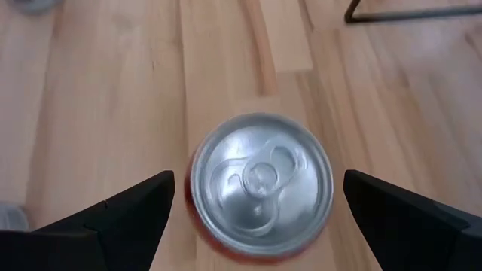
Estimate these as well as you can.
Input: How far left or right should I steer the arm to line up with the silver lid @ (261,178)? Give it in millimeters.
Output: Left: 2 mm
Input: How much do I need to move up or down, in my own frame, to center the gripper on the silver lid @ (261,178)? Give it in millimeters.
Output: Up: 9 mm
